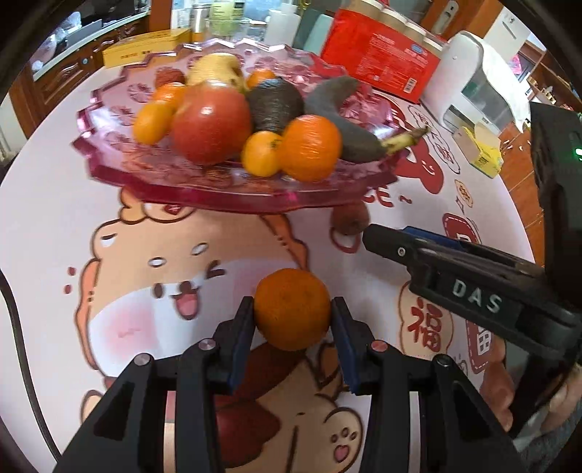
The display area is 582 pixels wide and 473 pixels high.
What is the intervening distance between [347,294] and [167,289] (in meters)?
0.12

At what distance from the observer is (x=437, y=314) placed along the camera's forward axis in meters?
0.17

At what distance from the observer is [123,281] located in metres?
0.12

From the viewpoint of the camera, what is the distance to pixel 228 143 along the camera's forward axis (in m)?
0.14

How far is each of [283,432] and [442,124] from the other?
64.6cm

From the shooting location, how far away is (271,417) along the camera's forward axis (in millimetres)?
110

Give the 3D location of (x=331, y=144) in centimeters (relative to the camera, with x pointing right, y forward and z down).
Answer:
(2.5, 12.1, -6.0)

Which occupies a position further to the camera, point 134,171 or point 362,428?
point 362,428

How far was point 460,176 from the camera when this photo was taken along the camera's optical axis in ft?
1.02

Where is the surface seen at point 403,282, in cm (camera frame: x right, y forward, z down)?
(10.0, 17.7, 3.1)

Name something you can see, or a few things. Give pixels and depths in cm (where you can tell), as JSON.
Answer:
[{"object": "dark banana", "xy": [358, 144], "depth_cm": 13.7}, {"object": "red package", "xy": [378, 62]}, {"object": "avocado", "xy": [274, 103], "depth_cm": 15.8}, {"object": "apple", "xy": [211, 121], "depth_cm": 12.4}, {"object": "pink glass fruit plate", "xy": [218, 189]}, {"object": "yellow tissue box", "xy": [480, 150]}]

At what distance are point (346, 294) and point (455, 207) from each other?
0.24 m

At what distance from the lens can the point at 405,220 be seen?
0.21 meters

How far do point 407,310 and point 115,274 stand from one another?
22.8cm

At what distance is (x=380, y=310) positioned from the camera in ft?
0.53

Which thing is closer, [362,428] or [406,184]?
[362,428]

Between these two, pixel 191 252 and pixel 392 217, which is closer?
pixel 191 252

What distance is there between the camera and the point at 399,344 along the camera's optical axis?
152mm
